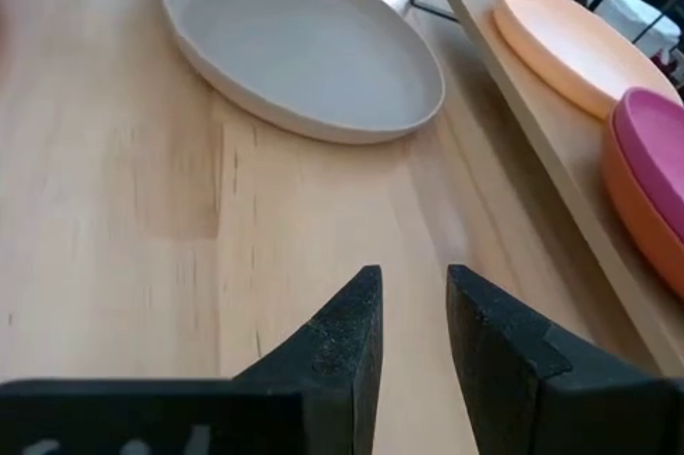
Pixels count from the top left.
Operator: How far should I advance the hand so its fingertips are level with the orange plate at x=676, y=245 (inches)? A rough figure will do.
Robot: 3 inches
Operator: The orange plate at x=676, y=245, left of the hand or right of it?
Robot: right
